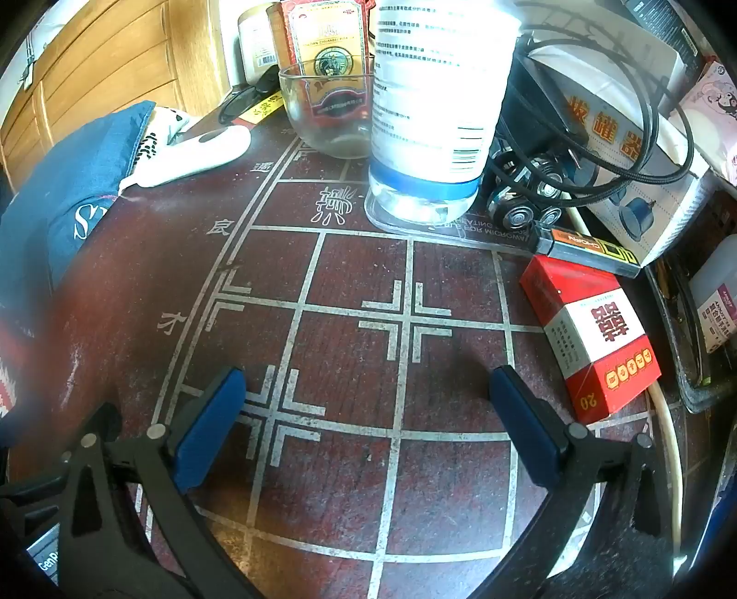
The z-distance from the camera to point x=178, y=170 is 226 millimetres.
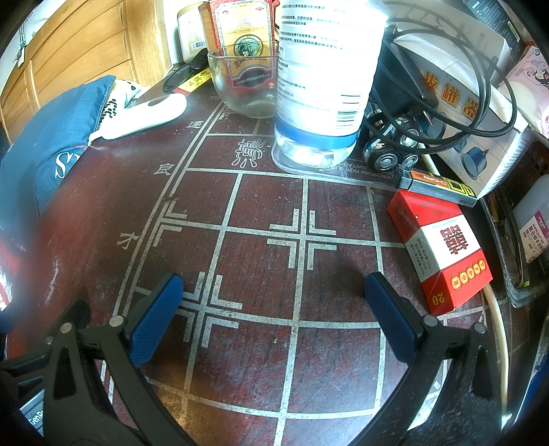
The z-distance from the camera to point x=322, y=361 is 156 millimetres.
